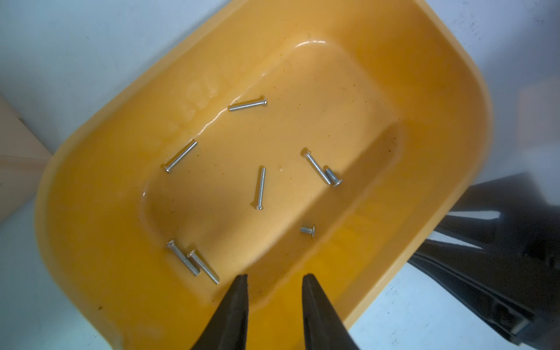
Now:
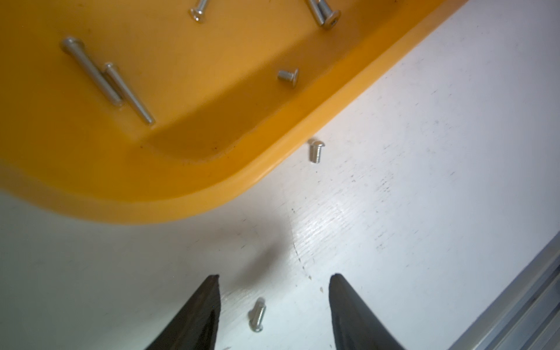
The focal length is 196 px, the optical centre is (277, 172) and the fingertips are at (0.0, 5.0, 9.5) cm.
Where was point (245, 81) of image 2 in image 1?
[279, 238]
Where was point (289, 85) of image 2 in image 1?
[309, 236]
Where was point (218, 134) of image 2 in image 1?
[263, 280]
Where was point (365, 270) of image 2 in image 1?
out of view
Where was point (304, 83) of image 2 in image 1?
[321, 232]
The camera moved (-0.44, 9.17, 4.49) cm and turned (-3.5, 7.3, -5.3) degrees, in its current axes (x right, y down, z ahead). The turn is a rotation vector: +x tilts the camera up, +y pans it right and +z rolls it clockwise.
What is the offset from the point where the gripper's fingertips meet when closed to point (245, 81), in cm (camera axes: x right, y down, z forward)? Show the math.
In image 1: (279, 238)
Lens distortion: small
Without the rotation = (279, 238) rotated by (3.5, -7.3, 5.3) degrees = (249, 224)
Disparity in y = 224 - 81 = 143 px
Pixels from centre = 224 - 172 = 52 px
Depth = (focal length × move down - pixels from centre × move ahead) / disparity = (196 × 9.17 - 52 × 4.49) / 143 = (1797.32 - 233.48) / 143 = 1563.84 / 143 = 10.9 cm
Right of the camera ≈ -1.8 cm
Down from the camera ≈ -4.8 cm
Offset = (right, down, depth) - fingertips = (-1.8, -4.8, 10.9) - (0.0, 5.0, 9.5) = (-1.8, -9.8, 1.4) cm
Between the fingers? no
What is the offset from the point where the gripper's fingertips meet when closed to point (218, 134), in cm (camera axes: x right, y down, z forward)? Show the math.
In image 1: (263, 280)
Lens distortion: small, but non-square pixels can throw off triangulation
Depth ≈ 11.5 cm
Right of the camera = (x - centre x) × depth / focal length = (218 - 277) × 11.5 / 196 = -3.5 cm
Down from the camera = (y - centre y) × depth / focal length = (134 - 172) × 11.5 / 196 = -2.2 cm
Offset = (right, down, depth) - fingertips = (-3.5, -2.2, 11.5) - (0.0, 5.0, 9.5) = (-3.5, -7.2, 2.0) cm
Between the fingers? no
